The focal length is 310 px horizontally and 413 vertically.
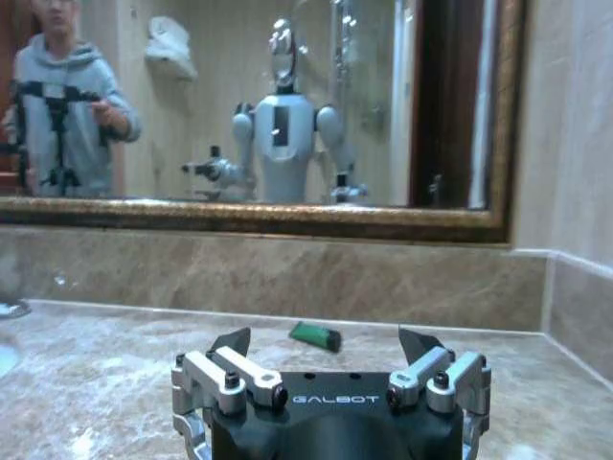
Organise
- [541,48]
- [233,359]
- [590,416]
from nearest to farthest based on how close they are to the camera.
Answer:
[233,359] < [590,416] < [541,48]

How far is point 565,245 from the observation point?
562mm

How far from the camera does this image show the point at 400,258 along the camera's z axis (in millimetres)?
614

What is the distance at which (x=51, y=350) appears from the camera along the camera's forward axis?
0.521m

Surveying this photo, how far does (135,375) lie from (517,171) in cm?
71.0

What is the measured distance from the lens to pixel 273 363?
0.493 metres

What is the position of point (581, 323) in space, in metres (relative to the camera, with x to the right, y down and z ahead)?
(0.453, 0.107, 0.514)

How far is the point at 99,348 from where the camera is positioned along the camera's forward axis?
1.727 ft

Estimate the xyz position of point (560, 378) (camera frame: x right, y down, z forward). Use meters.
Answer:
(0.386, 0.162, 0.474)

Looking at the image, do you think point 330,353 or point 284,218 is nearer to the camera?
point 330,353

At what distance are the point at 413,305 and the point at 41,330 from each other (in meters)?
0.710

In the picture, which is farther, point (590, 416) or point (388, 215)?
point (388, 215)

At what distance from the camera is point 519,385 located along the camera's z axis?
0.451 metres

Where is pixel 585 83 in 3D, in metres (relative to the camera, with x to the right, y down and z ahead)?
(0.476, -0.198, 0.533)

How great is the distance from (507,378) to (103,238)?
2.581ft

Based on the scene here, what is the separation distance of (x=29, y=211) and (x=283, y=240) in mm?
560

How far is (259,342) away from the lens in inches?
21.80

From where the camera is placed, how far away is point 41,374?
457 millimetres

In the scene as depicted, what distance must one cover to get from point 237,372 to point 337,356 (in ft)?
1.308

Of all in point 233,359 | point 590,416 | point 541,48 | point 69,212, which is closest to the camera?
point 233,359

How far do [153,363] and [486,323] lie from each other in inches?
23.87

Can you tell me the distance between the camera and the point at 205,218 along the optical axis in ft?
2.085
